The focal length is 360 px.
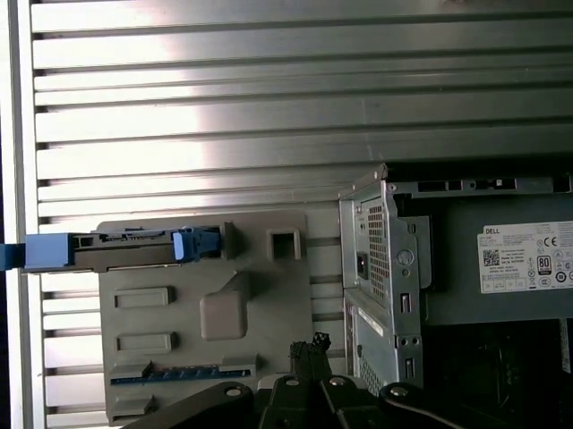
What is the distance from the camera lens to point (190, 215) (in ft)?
1.23

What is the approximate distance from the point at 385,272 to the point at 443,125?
239 mm

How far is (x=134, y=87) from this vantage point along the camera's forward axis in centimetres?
37.8

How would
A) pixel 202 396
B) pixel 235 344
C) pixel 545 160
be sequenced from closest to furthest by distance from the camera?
pixel 202 396 < pixel 545 160 < pixel 235 344

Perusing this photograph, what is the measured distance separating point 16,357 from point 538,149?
0.60m

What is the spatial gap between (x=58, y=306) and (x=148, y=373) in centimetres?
12.1

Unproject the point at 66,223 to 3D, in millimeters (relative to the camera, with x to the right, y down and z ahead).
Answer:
(-234, 6, 373)

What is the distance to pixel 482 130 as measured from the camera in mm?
384

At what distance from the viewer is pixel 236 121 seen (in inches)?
14.92

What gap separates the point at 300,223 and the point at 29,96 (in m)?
0.32

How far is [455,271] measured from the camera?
220 millimetres

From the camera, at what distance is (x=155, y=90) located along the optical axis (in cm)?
37.8

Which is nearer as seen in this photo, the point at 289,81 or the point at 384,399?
the point at 384,399

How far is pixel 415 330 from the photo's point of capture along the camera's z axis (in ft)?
0.68

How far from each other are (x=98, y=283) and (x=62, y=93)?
0.683 ft

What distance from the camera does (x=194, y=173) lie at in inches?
14.84

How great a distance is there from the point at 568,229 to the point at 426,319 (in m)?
0.11

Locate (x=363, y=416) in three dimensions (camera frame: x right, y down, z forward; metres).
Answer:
(0.020, 0.051, 0.090)

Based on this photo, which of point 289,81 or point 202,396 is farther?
point 289,81

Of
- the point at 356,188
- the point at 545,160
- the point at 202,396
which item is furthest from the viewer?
the point at 356,188

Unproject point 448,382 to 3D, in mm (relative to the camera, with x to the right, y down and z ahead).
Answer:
(164, 166, 354)

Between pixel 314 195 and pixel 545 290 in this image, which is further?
pixel 314 195

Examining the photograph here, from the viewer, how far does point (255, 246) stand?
1.214 feet
